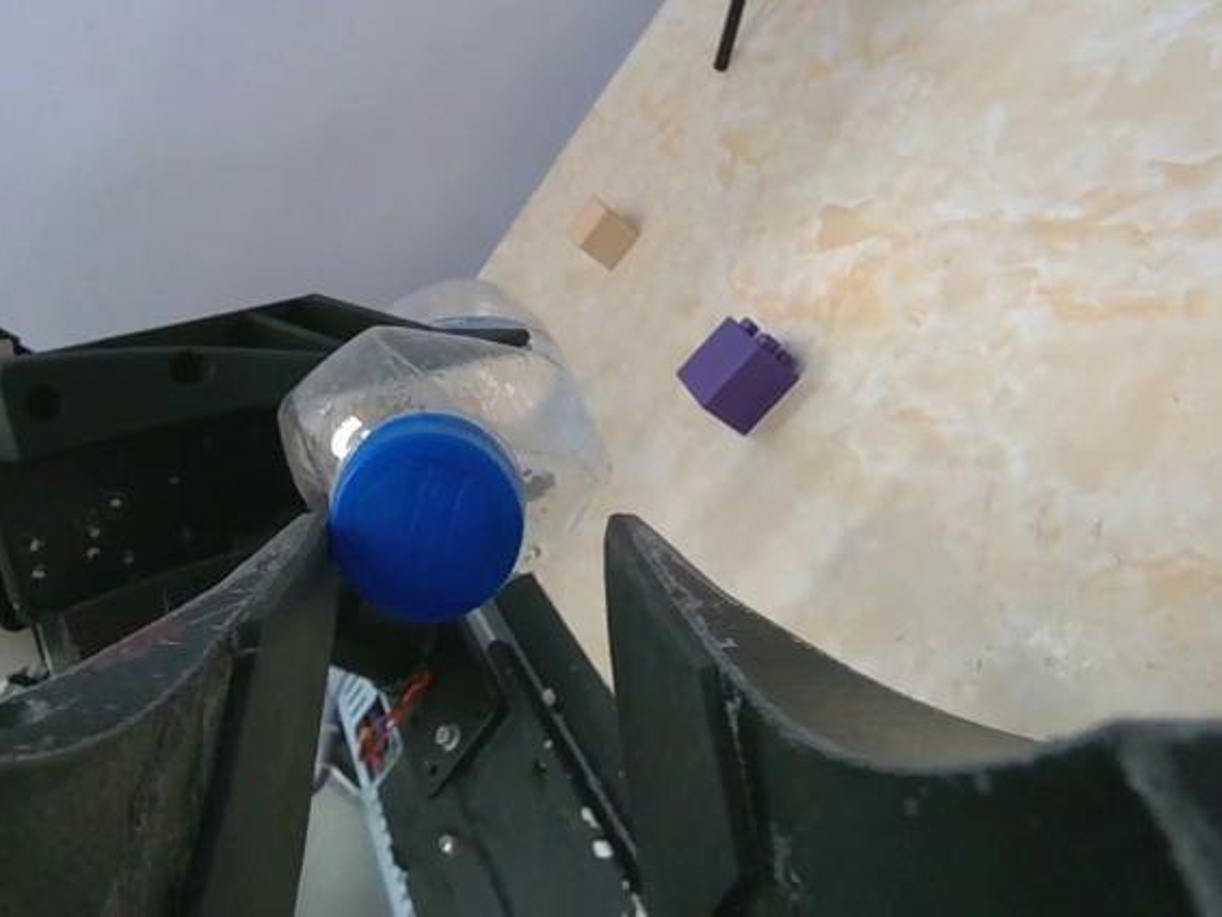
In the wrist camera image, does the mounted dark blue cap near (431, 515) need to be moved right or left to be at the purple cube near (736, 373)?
right
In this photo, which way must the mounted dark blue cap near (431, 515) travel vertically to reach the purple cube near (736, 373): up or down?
up
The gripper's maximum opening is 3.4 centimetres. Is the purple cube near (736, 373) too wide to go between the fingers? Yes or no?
yes
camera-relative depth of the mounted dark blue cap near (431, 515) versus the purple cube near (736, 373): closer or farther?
closer
